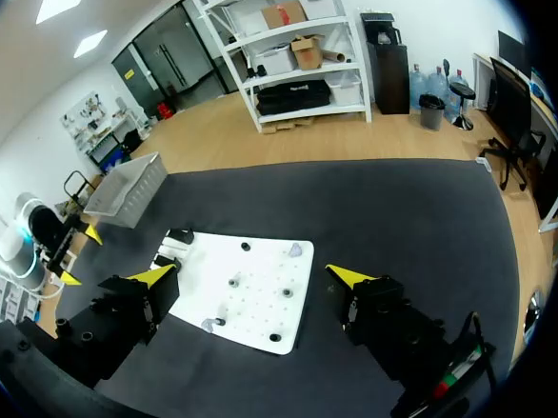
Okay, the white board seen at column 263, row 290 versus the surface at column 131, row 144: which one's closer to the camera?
the white board seen at column 263, row 290

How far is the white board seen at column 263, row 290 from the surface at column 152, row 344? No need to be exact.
about 22 cm

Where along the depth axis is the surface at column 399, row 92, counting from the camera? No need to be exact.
about 138 cm

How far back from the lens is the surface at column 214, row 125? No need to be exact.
about 252 cm

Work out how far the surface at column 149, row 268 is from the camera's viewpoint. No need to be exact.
about 34 cm

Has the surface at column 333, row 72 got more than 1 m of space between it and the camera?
yes

